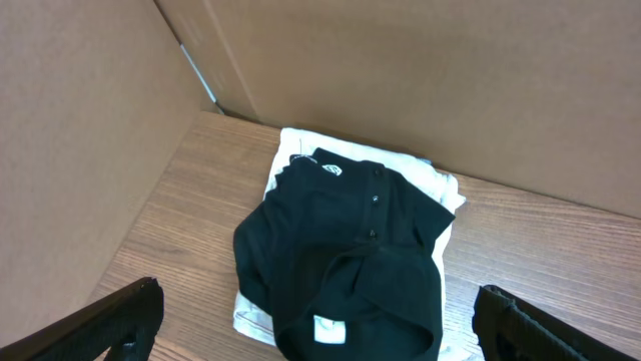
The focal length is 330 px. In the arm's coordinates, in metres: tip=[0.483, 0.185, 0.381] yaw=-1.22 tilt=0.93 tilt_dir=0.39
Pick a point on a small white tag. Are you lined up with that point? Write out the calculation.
Small white tag: at (328, 329)
Going straight down, the gripper lands at: (332, 332)
Gap right in the picture ≈ -0.005 m
Gap up in the picture ≈ 0.003 m
Picture right, in the arm's axes = (cos(yaw), sin(yaw)) = (cos(-1.22), sin(-1.22)) = (0.344, -0.939)
Picture up, in the arm's axes = (-sin(yaw), cos(yaw)) = (0.939, 0.344)
Move = gap right · picture right + gap up · picture up = -0.005 · (0.344, -0.939) + 0.003 · (0.939, 0.344) = (0.001, 0.006) m
New position = tip + move = (0.483, 0.185) + (0.001, 0.006) = (0.484, 0.191) m
Length of the move = √(0.001² + 0.006²) = 0.006 m
Lined up (within 0.02 m)? 0.006 < 0.02, so yes
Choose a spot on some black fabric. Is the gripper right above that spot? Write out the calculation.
Black fabric: at (335, 240)
Going straight down, the gripper lands at: (332, 332)
Gap right in the picture ≈ 0.003 m
Gap up in the picture ≈ 0.089 m
Picture right, in the arm's axes = (cos(yaw), sin(yaw)) = (cos(-1.22), sin(-1.22)) = (0.344, -0.939)
Picture up, in the arm's axes = (-sin(yaw), cos(yaw)) = (0.939, 0.344)
Move = gap right · picture right + gap up · picture up = 0.003 · (0.344, -0.939) + 0.089 · (0.939, 0.344) = (0.085, 0.028) m
New position = tip + move = (0.483, 0.185) + (0.085, 0.028) = (0.568, 0.213) m
Length of the move = √(0.085² + 0.028²) = 0.089 m
Lined up (within 0.02 m)? 0.089 ≥ 0.02, so no
